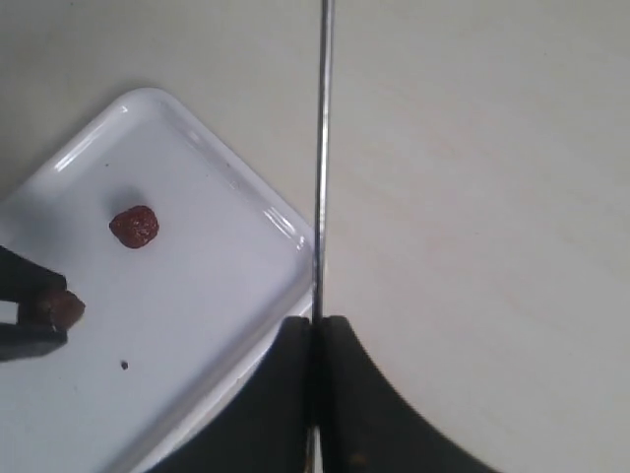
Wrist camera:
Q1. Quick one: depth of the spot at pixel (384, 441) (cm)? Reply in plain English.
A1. Roughly 6.8 centimetres from the viewpoint.

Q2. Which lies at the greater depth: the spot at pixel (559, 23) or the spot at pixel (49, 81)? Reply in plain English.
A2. It's the spot at pixel (49, 81).

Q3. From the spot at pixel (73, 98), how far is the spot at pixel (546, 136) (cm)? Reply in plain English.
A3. I get 31.2 centimetres.

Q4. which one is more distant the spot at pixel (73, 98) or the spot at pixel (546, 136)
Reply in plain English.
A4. The spot at pixel (73, 98) is further.

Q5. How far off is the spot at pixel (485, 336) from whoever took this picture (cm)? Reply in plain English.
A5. 24.7 centimetres, roughly.

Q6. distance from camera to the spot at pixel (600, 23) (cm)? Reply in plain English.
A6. The depth is 28.5 centimetres.

